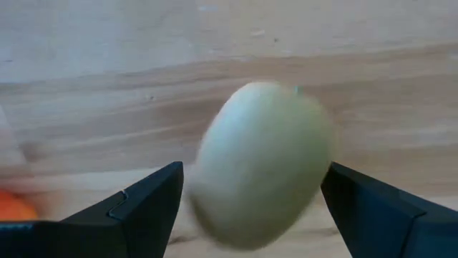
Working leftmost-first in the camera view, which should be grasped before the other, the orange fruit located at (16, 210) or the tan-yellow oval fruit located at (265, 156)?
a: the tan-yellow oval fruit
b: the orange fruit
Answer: b
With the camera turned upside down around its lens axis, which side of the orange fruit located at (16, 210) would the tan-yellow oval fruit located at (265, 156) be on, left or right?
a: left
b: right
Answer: a
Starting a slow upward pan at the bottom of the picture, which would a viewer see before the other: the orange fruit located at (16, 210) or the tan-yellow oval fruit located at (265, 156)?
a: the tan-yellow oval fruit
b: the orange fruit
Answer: b
